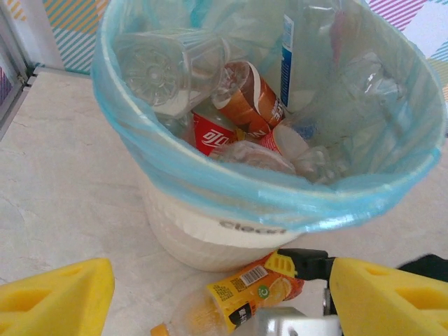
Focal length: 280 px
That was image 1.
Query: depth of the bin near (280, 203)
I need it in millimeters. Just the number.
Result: 136
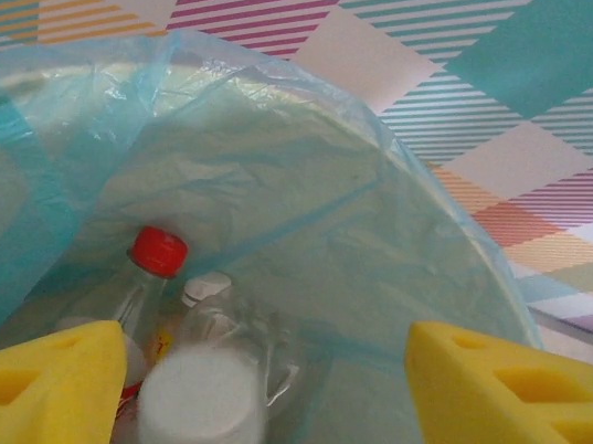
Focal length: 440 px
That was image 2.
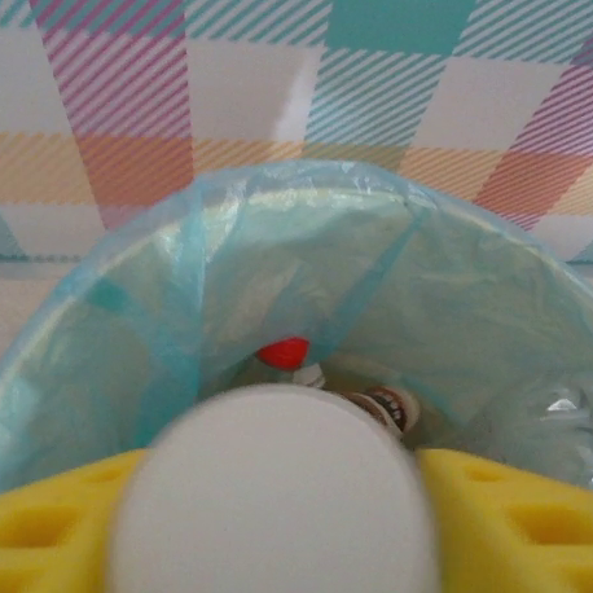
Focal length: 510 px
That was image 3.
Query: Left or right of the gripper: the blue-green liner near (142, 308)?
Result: left
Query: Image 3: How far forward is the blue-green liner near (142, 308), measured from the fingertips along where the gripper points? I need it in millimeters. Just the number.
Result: 114
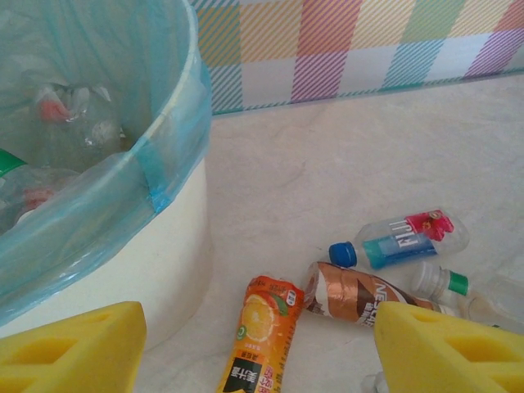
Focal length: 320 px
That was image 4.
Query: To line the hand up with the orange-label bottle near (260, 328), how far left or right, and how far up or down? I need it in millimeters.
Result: right by 3, then down by 180
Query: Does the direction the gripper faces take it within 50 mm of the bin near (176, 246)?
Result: nope
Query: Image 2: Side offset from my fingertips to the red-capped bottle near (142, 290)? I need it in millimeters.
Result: left by 70
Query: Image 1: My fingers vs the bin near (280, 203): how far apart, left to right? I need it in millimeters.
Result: right by 29
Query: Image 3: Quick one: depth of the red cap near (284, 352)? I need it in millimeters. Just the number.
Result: 287
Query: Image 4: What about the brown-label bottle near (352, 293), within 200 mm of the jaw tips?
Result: nope
